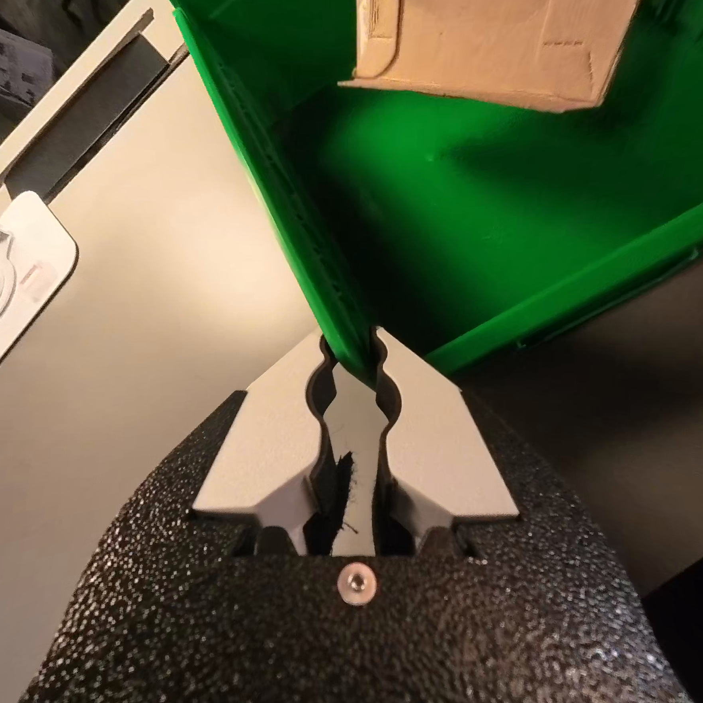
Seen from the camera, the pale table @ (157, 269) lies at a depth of 30.1 cm.
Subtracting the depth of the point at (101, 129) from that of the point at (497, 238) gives -17.8 cm.
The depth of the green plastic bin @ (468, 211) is 21.5 cm.
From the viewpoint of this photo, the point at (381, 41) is 17.9 cm away.
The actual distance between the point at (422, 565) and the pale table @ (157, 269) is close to 33.3 cm.
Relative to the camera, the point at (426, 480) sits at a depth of 6.9 cm.
